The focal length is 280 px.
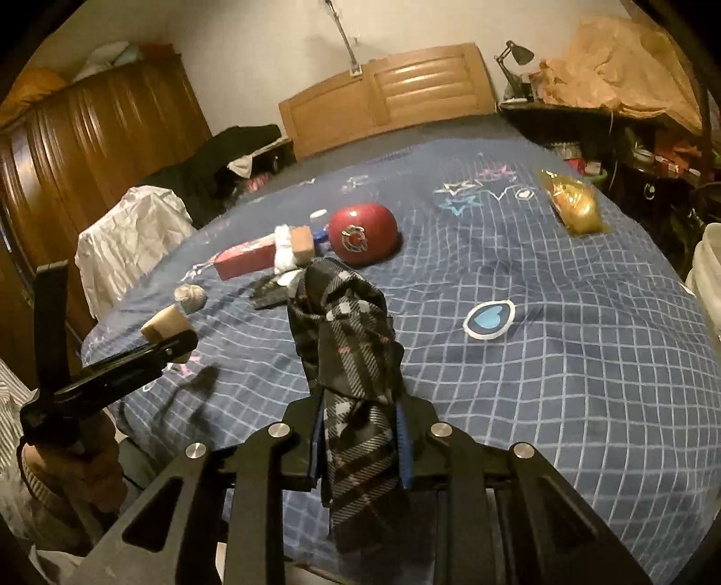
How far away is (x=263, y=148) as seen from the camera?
1.599m

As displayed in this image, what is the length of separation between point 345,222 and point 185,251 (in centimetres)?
86.2

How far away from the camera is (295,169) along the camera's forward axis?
1.513 meters

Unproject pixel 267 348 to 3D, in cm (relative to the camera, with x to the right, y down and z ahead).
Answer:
(-8.7, 4.0, 24.9)

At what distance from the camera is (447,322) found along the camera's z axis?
19.0 centimetres

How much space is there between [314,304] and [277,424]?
5.5 centimetres

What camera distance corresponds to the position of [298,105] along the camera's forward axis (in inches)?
65.29

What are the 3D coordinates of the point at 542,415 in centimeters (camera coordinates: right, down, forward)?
(9.6, 5.7, 11.3)

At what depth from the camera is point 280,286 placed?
0.968 ft

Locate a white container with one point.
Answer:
(710, 270)

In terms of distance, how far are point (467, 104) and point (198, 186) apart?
1886 mm

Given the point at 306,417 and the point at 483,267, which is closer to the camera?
the point at 306,417

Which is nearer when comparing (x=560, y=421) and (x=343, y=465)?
(x=343, y=465)

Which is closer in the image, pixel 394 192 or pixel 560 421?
pixel 560 421

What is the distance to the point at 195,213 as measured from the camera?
1.523 m

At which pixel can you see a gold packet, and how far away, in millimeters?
(575, 207), 199 millimeters

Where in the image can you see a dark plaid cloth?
[347, 342]

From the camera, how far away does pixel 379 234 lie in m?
0.286

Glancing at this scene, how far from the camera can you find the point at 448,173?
19.12 inches

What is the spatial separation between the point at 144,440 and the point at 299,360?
20.5 cm
